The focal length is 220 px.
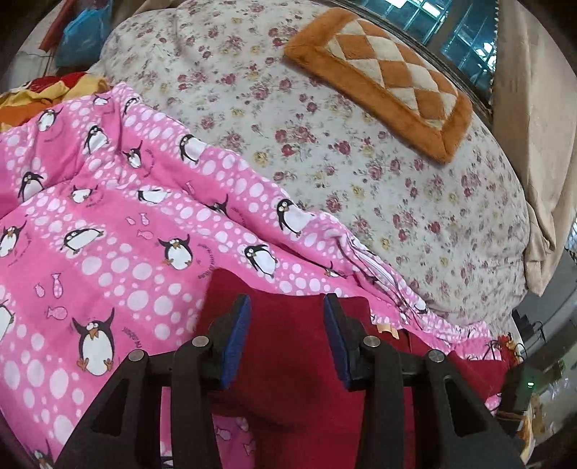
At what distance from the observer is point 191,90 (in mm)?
322

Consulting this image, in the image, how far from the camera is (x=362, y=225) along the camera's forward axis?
1.183 ft

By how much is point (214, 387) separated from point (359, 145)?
404 mm

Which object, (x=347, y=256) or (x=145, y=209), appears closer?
(x=145, y=209)

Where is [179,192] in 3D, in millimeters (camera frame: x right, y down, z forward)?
(-164, -74, 298)

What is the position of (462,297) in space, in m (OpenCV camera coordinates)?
(0.421, 0.134, 0.406)

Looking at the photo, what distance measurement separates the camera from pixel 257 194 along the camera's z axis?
310 mm

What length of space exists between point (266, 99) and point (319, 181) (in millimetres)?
181

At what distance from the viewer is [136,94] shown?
28.4 cm

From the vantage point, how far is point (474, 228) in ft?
1.31

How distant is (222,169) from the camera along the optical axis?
308 mm

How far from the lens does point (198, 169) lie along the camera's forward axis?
30.7 centimetres

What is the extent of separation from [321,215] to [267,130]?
17.6 cm

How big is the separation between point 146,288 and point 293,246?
0.21 metres

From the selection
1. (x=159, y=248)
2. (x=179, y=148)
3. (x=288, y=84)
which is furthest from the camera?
(x=288, y=84)

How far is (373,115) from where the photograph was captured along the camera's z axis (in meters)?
0.34

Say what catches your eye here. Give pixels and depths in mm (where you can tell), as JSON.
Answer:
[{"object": "blue bag", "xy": [83, 32]}, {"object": "beige curtain", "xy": [533, 108]}, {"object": "dark red garment", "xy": [288, 360]}, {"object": "floral bedspread", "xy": [324, 126], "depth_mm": 348}, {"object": "pink penguin-print quilt", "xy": [126, 235], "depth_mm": 198}]

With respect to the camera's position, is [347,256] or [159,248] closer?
[159,248]
